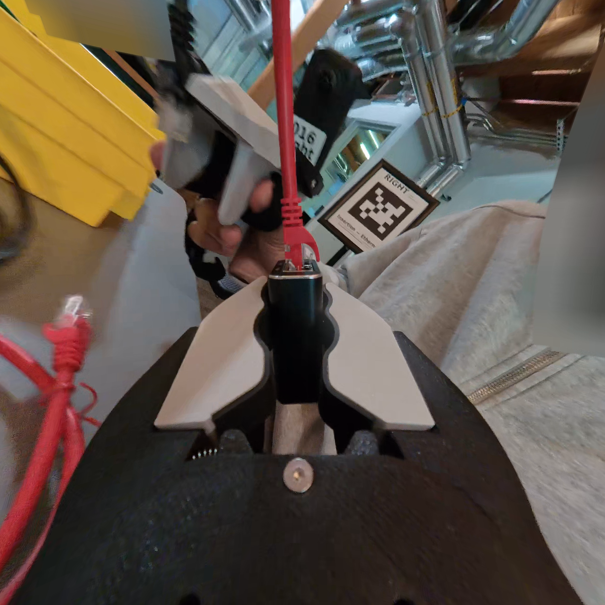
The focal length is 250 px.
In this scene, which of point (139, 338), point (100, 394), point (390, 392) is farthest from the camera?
point (139, 338)

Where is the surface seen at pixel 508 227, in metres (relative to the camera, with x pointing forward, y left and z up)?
(0.278, -0.225, 0.082)

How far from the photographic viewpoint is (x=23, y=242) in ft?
0.558

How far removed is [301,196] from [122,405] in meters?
0.207

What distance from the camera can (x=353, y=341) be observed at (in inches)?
3.47

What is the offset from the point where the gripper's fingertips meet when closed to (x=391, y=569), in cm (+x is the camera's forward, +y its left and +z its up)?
(-10.5, -1.5, -5.1)

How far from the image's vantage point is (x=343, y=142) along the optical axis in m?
3.733

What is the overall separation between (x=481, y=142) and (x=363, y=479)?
387.9 centimetres

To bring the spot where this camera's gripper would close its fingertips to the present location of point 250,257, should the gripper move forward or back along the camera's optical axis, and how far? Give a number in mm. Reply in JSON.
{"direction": "forward", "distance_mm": 87}

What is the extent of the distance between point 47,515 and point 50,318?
101mm

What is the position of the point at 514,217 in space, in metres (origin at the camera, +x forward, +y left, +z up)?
(0.282, -0.236, 0.094)

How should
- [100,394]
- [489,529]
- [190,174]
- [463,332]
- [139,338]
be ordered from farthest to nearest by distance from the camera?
[463,332], [139,338], [190,174], [100,394], [489,529]

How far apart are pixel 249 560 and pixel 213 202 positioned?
192 millimetres

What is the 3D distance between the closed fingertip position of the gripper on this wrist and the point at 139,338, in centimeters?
12.7

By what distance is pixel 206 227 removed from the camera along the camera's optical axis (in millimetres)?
189

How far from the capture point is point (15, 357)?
0.378ft

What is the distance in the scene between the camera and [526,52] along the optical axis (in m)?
2.075

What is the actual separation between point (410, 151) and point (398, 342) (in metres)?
3.544

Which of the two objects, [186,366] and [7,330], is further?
[7,330]

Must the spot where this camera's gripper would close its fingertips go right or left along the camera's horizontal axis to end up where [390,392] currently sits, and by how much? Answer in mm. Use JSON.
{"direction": "right", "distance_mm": 26}

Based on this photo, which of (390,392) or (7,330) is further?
(7,330)

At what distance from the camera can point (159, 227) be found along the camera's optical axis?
0.348 meters

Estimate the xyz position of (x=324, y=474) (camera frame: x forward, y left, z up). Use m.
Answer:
(0.050, -0.004, -0.034)

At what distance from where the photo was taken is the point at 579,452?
17.1cm

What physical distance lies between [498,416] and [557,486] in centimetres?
4.8

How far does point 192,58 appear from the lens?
0.103 meters
